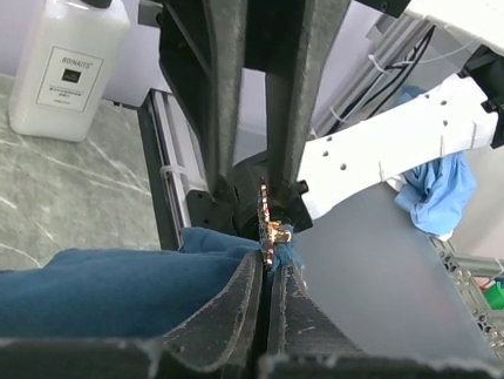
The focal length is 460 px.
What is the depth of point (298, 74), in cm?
14.2
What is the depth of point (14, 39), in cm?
53.1
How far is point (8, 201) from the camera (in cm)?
42.6
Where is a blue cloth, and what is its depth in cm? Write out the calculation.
Position in the image: (437, 191)
Edge pixels: (406, 211), (474, 182)
Size in the image = √((474 − 406)² + (211 − 182)²) = 74 px
Real size ≈ 13.9 cm
Distance = focal length × real size / size in the image = 460 × 13.9 / 74 = 86.4 cm
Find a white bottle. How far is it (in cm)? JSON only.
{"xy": [80, 24], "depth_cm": 40.7}
